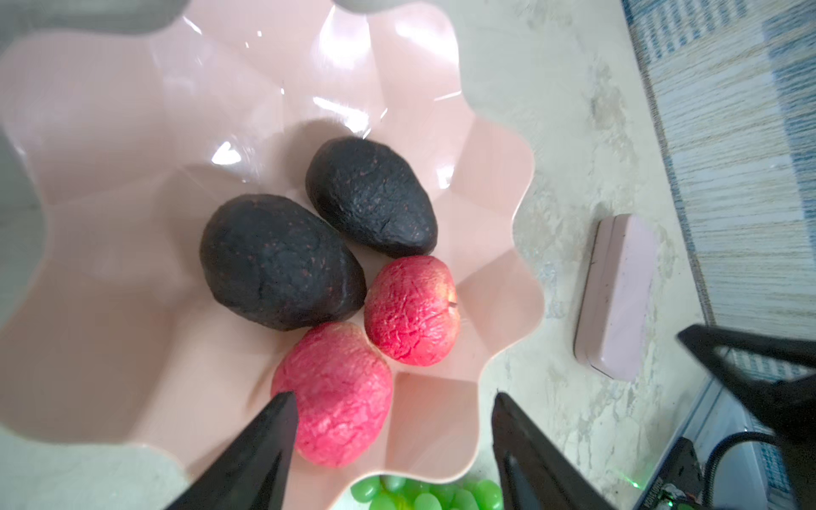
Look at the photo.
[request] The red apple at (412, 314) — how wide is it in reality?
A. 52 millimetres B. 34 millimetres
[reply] A. 52 millimetres
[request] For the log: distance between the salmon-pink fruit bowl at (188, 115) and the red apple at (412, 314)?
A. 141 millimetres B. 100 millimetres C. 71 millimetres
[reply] A. 141 millimetres
